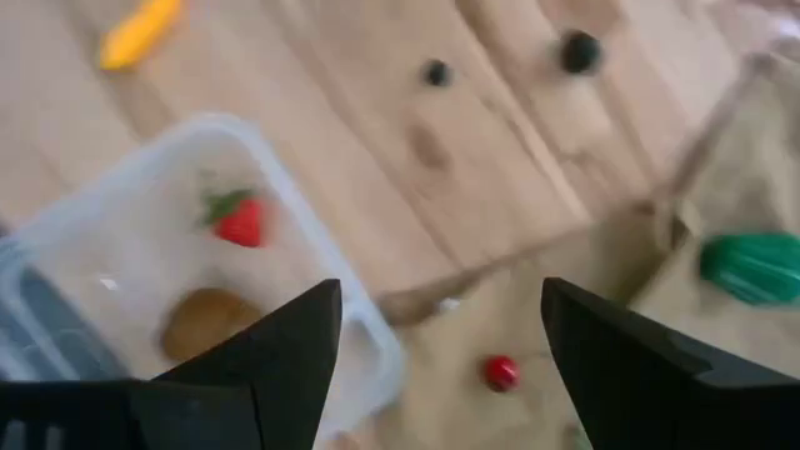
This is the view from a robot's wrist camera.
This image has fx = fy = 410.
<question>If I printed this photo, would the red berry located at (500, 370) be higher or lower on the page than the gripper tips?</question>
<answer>The red berry located at (500, 370) is lower in the photo.</answer>
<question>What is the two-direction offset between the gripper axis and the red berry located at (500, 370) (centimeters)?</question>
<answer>The sideways and vertical offset from the gripper's axis to the red berry located at (500, 370) is 4.9 cm right and 12.6 cm down.</answer>
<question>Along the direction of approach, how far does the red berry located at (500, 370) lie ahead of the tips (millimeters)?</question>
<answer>About 118 mm.</answer>
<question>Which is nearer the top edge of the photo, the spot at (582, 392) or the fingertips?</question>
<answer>The fingertips are nearer the top of the photo than the spot at (582, 392).</answer>
